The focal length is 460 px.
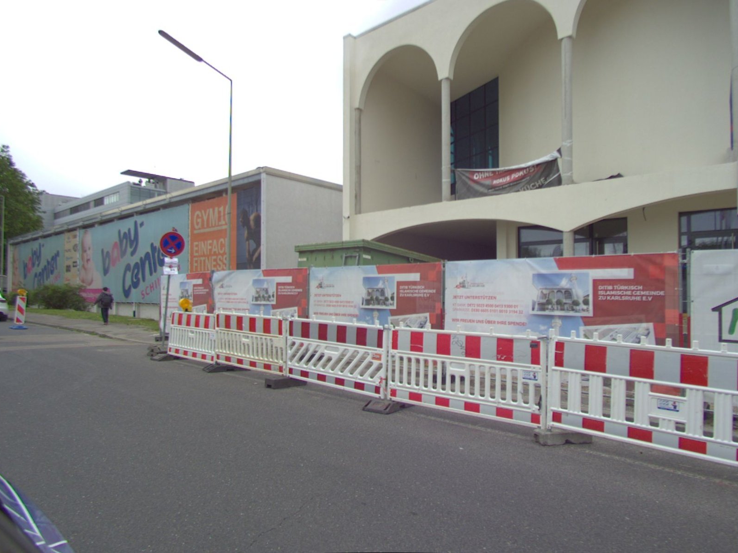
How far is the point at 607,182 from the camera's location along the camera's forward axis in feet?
41.2

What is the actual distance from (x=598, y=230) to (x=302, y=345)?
451 inches

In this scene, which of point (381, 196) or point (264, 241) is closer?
point (381, 196)

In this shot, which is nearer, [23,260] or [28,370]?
[28,370]

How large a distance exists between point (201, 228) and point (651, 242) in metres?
22.8

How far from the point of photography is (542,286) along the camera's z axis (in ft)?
21.4

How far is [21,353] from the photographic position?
11499 millimetres

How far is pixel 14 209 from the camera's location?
60437 millimetres

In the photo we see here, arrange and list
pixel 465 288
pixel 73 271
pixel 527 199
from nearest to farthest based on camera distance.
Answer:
pixel 465 288 < pixel 527 199 < pixel 73 271

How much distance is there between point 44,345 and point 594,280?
14.4 m

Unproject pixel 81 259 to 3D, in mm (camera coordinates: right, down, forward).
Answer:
(-24386, -1427, 39990)

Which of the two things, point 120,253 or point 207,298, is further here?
point 120,253

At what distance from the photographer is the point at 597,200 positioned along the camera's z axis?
41.8 feet

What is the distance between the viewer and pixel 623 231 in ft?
50.3

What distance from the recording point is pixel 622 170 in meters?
13.8

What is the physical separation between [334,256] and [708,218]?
1040cm

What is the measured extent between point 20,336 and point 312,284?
12.6 m

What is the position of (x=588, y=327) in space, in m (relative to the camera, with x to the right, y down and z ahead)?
(2.95, 0.67, 6.06)

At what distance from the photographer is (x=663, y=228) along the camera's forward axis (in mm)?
13047

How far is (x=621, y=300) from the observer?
5775 mm

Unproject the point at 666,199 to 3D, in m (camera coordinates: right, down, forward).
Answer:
(7.92, -1.98, 11.95)

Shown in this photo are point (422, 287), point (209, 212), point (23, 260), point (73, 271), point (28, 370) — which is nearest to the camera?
point (422, 287)

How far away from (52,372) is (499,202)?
40.5ft
